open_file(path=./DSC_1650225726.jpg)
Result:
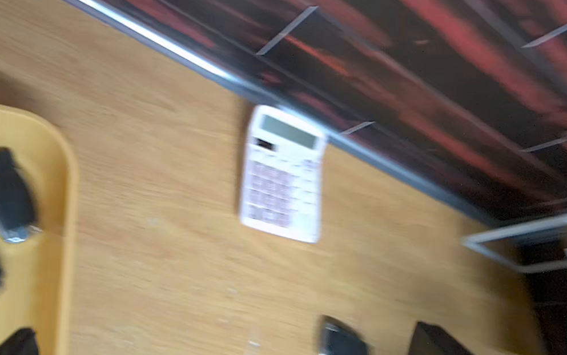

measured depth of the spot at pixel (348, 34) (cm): 48.2
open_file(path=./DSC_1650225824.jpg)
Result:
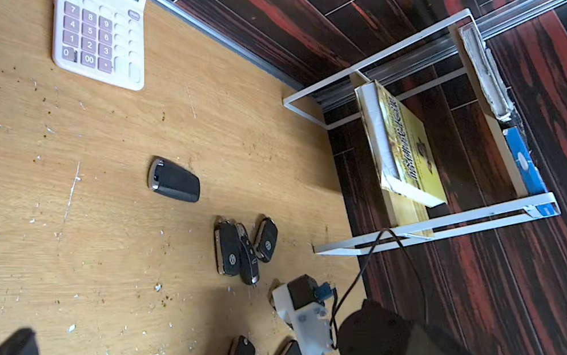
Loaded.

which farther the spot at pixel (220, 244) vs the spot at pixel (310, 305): spot at pixel (220, 244)
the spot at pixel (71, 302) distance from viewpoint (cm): 34.0
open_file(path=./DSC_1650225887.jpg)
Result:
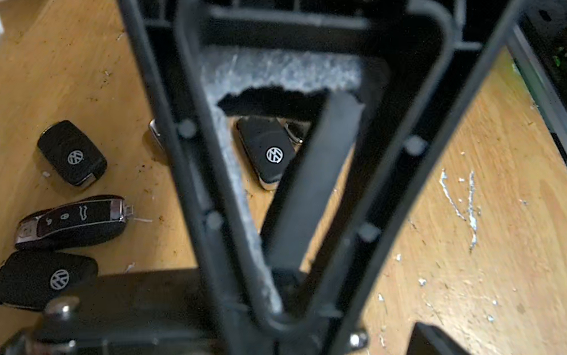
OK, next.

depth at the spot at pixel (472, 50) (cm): 6.5
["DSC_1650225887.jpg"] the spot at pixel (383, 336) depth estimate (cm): 24.8
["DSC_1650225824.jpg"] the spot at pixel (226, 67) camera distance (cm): 66.8
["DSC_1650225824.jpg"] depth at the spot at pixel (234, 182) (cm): 60.3
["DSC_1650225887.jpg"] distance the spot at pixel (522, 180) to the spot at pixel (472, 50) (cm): 27.9
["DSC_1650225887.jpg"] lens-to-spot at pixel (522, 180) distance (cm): 30.7
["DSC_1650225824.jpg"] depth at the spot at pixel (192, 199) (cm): 49.3
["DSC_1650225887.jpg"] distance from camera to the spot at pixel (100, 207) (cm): 25.0
